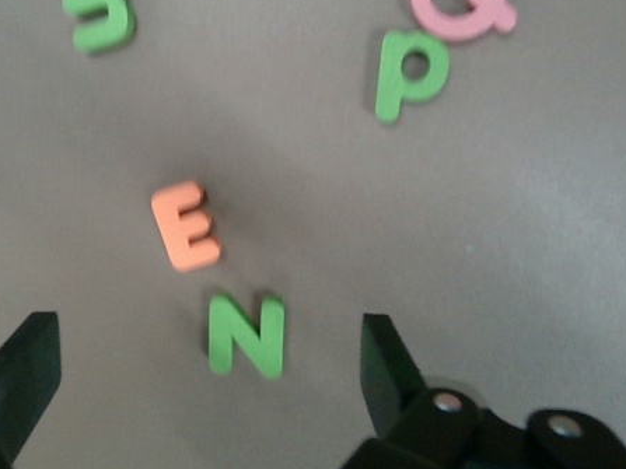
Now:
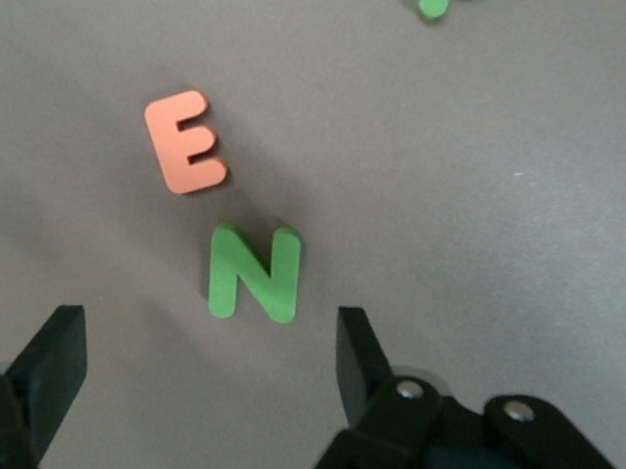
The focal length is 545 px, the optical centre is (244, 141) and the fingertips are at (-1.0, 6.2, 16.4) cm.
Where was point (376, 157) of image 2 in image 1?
[347, 234]
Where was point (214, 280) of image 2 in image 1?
[213, 343]
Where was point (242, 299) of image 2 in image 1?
[237, 358]
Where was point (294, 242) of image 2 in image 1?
[279, 309]
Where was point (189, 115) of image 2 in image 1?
[189, 204]
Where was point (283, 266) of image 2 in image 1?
[271, 330]
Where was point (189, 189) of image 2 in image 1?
[190, 267]
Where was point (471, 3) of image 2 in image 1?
[419, 108]
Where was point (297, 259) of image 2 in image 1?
[282, 323]
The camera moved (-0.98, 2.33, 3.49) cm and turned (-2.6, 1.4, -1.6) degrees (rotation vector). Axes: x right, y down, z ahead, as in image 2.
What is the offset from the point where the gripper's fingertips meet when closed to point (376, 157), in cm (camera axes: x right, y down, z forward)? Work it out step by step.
Match in image 1: (347, 234)
Lens distortion: small
Without the rotation = (347, 234) rotated by (2.6, -1.4, 1.6) degrees = (330, 211)
Disparity in y = 211 - 157 = 54 px
Pixels from centre = 211 - 141 = 70 px
Depth = (focal length × move down - pixels from centre × move ahead) / disparity = (545 × 2.33 - 70 × 3.49) / 54 = (1269.85 - 244.3) / 54 = 1025.55 / 54 = 19.0 cm
Right of the camera = (x - centre x) × depth / focal length = (376 - 244) × 19.0 / 545 = 4.6 cm
Down from the camera = (y - centre y) × depth / focal length = (157 - 141) × 19.0 / 545 = 0.6 cm
From the fingertips = (right, down, depth) - fingertips = (4.6, 0.6, 19.0) - (-1.0, 6.2, 16.4) = (5.6, -5.6, 2.6) cm
Would closing now pinch that exact spot? no
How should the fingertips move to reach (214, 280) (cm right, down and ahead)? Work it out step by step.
Match in image 1: (213, 343)
Lens distortion: small
Without the rotation = (213, 343) rotated by (2.6, -1.4, 1.6) degrees = (195, 315)
Disparity in y = 315 - 280 = 35 px
Pixels from centre = 315 - 141 = 174 px
Depth = (focal length × move down - pixels from centre × move ahead) / disparity = (545 × 2.33 - 174 × 3.49) / 35 = (1269.85 - 607.26) / 35 = 662.59 / 35 = 18.9 cm
Right of the camera = (x - centre x) × depth / focal length = (214 - 244) × 18.9 / 545 = -1.0 cm
Down from the camera = (y - centre y) × depth / focal length = (280 - 141) × 18.9 / 545 = 4.8 cm
From the fingertips = (right, down, depth) - fingertips = (-1.0, 4.8, 18.9) - (-1.0, 6.2, 16.4) = (0.0, -1.4, 2.5) cm
Would closing now pinch that exact spot? no
